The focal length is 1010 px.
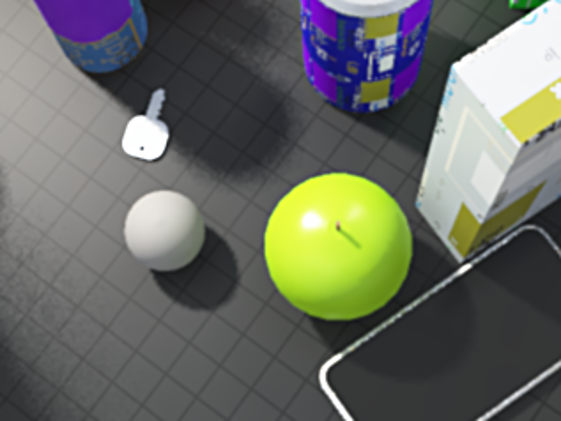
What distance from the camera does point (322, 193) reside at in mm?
498

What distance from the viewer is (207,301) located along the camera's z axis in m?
0.550

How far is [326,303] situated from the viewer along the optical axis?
0.495 meters

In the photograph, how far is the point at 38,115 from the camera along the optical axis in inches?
23.10

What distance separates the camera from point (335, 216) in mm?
489

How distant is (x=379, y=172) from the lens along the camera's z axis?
56.6 centimetres

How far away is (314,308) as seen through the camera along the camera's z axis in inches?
19.77

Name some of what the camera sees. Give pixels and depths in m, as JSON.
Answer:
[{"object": "ball", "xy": [165, 230], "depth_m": 0.519}]

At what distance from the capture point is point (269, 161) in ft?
1.874
